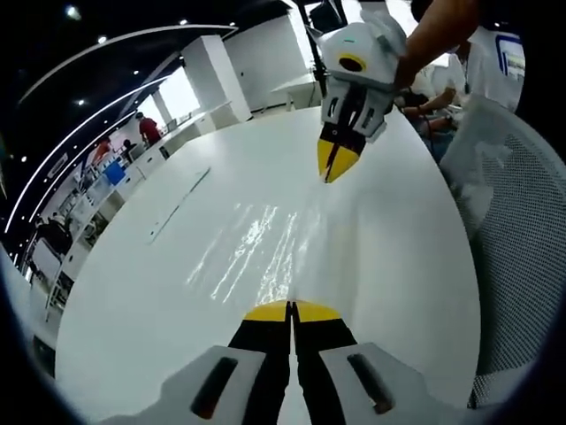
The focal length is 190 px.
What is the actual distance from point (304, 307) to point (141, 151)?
14.947 feet

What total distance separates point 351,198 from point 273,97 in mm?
5165

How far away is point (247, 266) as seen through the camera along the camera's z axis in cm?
23.9

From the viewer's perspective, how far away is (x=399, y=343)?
12.0cm

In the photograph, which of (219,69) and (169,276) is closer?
(169,276)

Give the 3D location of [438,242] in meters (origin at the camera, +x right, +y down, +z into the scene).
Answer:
(0.186, 0.036, 0.175)

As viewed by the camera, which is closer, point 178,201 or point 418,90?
point 178,201

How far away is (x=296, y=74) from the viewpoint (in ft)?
12.37

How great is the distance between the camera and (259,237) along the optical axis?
0.27 metres

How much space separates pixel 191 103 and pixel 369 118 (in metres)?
6.01

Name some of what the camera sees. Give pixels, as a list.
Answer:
- white table [124,301]
- white mesh chair [521,258]
- clear plastic zip bag [266,248]

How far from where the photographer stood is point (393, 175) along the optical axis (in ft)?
0.93

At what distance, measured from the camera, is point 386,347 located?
12.2 cm

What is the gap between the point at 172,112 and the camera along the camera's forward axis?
4.67 m

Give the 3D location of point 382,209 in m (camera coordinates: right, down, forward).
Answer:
(0.133, -0.006, 0.241)

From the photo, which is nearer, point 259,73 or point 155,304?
point 155,304

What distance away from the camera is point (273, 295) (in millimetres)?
200

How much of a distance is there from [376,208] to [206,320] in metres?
0.28
